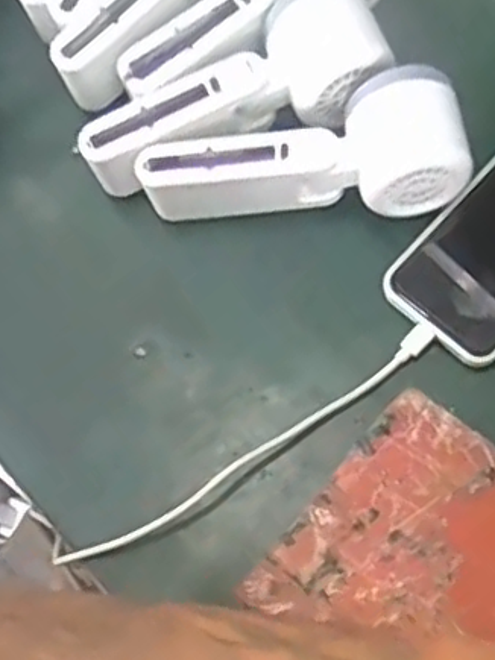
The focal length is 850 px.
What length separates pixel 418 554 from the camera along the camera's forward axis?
373 millimetres

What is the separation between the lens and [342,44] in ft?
1.543

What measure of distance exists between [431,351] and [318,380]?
0.062m

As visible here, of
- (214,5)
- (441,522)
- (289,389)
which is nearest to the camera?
(441,522)

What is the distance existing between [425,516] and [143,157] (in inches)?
9.30

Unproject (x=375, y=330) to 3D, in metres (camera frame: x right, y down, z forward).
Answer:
(0.068, 0.001, 0.456)

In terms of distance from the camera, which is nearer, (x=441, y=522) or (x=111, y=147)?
(x=441, y=522)

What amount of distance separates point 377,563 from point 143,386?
161mm

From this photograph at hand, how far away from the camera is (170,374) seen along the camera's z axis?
0.461 meters

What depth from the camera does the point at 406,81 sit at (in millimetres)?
453

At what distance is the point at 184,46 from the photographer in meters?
0.493

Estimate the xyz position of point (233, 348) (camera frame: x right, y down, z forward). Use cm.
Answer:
(-0.7, 1.1, 46.3)

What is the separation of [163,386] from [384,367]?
117 mm

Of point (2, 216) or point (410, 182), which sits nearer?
point (410, 182)

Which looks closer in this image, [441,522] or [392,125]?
[441,522]

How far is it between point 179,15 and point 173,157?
80mm

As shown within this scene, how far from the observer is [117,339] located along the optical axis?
46.9 centimetres

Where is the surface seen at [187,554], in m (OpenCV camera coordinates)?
(-0.031, 0.115, 0.428)

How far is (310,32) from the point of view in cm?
47.6

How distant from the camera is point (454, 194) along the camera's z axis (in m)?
0.469

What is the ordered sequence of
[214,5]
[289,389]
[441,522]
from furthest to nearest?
[214,5] > [289,389] > [441,522]

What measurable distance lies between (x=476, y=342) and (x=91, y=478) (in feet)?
0.695

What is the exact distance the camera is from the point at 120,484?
0.437 meters
